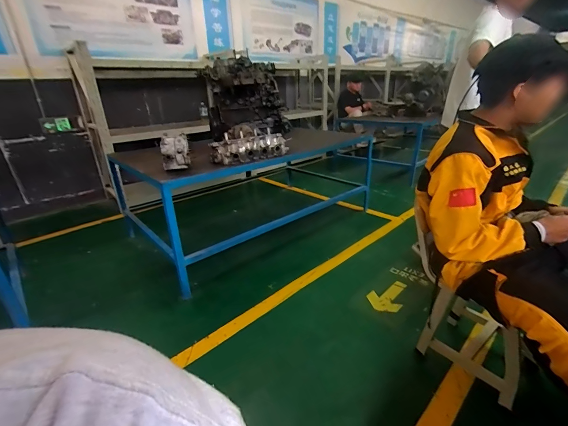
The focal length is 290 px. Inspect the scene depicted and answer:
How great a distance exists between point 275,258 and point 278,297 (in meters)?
0.342

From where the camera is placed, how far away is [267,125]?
2.077m

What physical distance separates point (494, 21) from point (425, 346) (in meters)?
1.596

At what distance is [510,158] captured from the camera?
0.852m

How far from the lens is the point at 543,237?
0.863 m

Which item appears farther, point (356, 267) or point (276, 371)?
point (356, 267)

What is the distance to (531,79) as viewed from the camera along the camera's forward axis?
840 mm

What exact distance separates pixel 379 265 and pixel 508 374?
0.949 m

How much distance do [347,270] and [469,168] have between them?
125.3 centimetres

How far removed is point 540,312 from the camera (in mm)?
604

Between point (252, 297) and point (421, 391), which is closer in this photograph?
point (421, 391)

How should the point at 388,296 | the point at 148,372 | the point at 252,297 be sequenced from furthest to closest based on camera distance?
the point at 252,297
the point at 388,296
the point at 148,372

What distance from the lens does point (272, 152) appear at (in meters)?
1.932

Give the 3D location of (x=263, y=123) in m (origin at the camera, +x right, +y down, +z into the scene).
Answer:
(-0.149, -0.656, 2.144)

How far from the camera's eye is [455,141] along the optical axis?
0.877 meters

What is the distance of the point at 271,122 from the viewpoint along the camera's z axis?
2.122 meters

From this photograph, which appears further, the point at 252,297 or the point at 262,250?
the point at 262,250

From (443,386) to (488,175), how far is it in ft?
2.903

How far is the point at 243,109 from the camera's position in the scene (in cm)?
214.1

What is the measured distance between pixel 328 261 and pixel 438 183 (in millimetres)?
1253

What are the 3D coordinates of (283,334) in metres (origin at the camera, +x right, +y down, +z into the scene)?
(-0.003, 0.602, 1.442)

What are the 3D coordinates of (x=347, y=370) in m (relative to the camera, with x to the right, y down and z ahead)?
(0.275, 0.687, 1.272)

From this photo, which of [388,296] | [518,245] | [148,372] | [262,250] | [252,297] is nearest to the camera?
[148,372]
